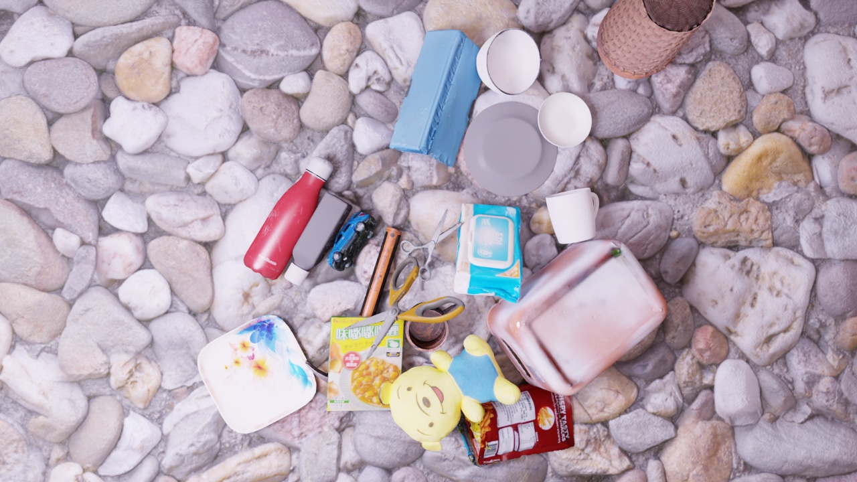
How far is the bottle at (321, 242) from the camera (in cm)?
111.6
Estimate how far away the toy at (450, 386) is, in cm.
106.6
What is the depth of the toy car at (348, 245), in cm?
113.4
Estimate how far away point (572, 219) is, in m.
1.095
